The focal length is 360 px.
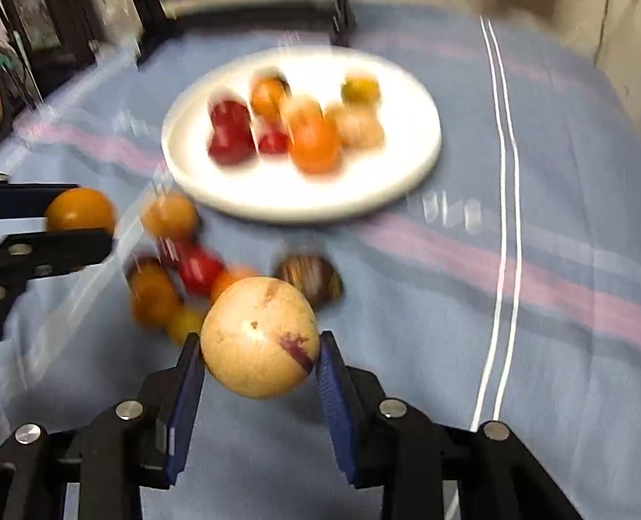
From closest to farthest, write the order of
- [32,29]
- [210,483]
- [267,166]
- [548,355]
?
[210,483], [548,355], [267,166], [32,29]

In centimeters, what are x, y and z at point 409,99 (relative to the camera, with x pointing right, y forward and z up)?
(9.2, 31.7, 15.5)

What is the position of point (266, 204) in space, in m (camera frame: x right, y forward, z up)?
(-0.036, 0.235, 0.037)

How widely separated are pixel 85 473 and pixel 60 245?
101mm

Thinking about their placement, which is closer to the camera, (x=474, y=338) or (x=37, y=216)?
(x=37, y=216)

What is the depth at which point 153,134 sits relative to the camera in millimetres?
348

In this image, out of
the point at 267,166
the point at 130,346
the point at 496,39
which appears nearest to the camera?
the point at 130,346

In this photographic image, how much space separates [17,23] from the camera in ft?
3.217

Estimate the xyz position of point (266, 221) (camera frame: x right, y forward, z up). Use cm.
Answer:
(-4.1, 27.0, 3.0)

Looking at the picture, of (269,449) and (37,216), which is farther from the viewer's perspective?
(269,449)

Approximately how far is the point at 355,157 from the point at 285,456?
0.782ft

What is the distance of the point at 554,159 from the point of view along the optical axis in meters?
0.283

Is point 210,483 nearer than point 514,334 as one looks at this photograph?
Yes

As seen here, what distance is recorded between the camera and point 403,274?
0.779 feet

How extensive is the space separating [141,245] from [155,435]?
233 millimetres

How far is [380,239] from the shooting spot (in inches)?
10.00

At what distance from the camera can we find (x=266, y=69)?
36.5cm

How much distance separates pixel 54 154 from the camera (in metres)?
0.347

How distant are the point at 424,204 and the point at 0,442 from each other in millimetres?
386

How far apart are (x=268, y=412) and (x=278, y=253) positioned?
112 millimetres

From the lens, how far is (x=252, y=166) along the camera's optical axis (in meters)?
0.300

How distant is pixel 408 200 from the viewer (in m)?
0.273

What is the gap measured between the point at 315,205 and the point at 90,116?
0.384 meters
